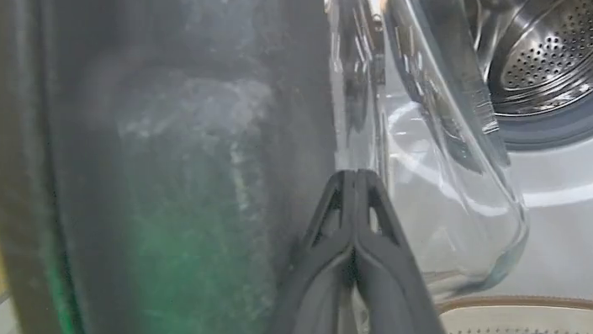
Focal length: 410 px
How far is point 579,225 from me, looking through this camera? The camera is 51.9 centimeters from point 579,225.
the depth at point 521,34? I'd say 76.0 centimeters.
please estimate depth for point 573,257 Its depth is about 54.8 centimeters.
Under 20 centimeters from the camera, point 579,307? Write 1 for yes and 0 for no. 0
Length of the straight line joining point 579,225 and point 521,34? Roughly 42.9 centimeters in a straight line.
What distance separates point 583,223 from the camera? Somewhere near 51.5 centimeters.
